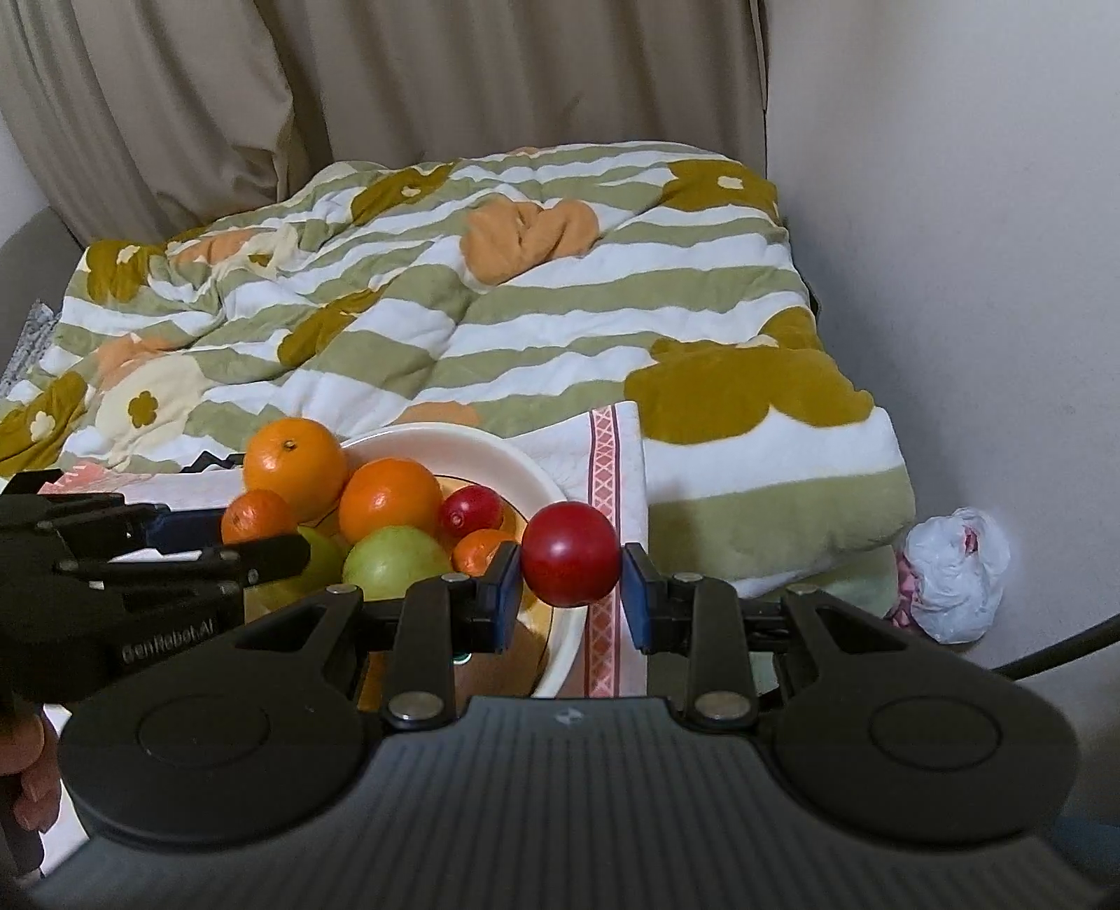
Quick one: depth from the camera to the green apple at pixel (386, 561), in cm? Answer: Approximately 20.8 centimeters.
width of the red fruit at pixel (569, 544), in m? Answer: Looks like 0.026 meters.
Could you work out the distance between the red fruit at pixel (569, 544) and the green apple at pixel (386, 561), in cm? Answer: That's roughly 11.0 centimeters.
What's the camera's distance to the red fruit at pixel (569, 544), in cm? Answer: 13.3 centimeters.
